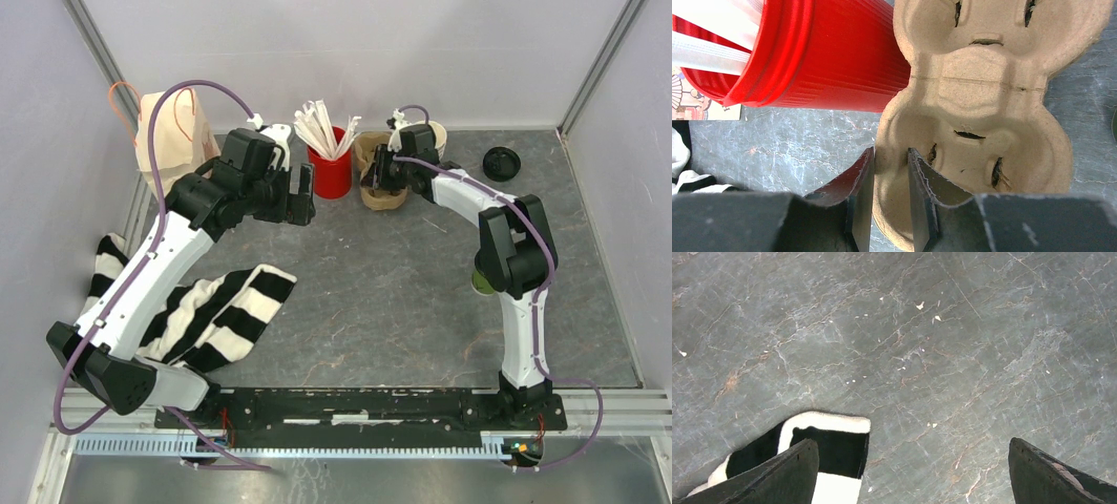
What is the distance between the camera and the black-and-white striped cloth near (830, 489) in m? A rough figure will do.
It's about 0.39 m away.
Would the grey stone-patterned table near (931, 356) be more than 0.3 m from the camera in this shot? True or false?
true
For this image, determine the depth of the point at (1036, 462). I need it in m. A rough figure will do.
That's 0.11 m.
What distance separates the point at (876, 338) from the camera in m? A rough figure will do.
Its depth is about 0.40 m.
